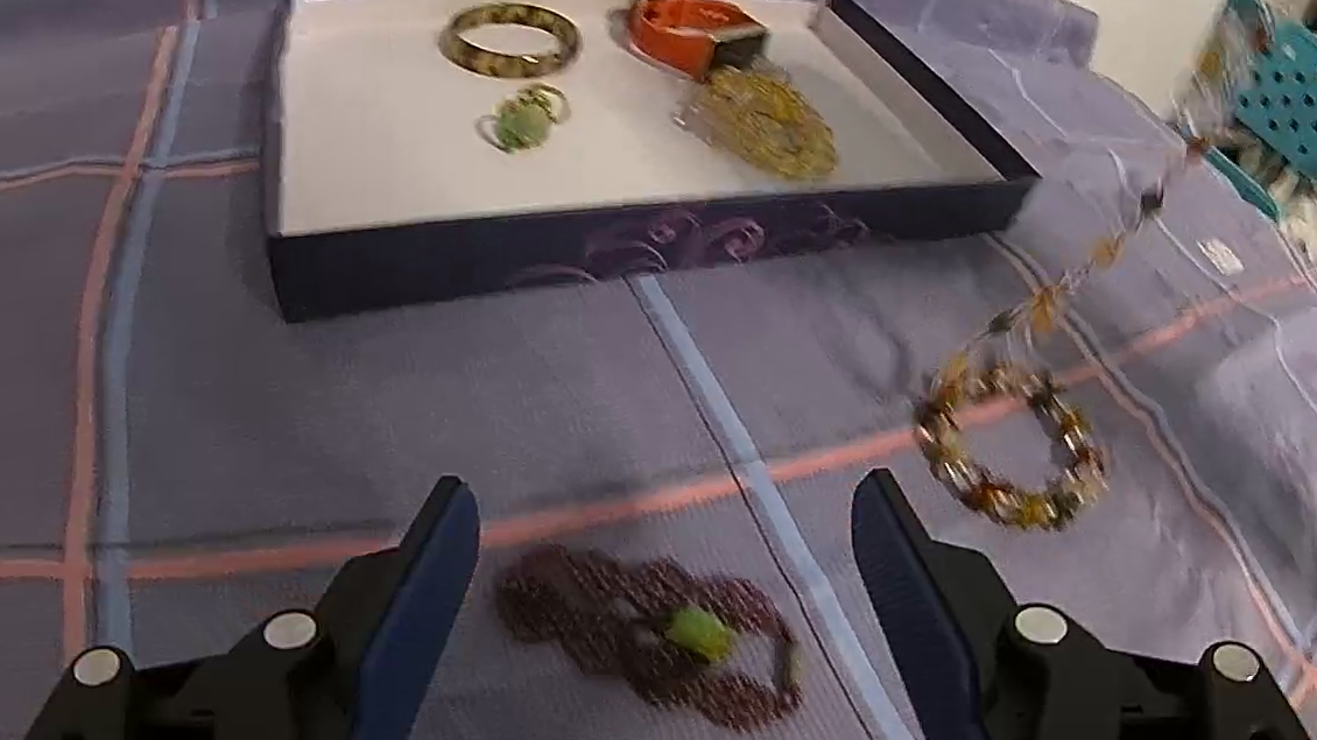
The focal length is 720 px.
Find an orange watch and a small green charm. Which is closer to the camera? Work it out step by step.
Orange watch: at (695, 35), depth ~ 30.8 cm
Small green charm: at (695, 629), depth ~ 14.4 cm
Comparison: 14.4 < 30.8
Closer: small green charm
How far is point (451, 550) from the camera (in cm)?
9.9
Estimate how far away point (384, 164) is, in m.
0.236
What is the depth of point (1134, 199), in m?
0.369
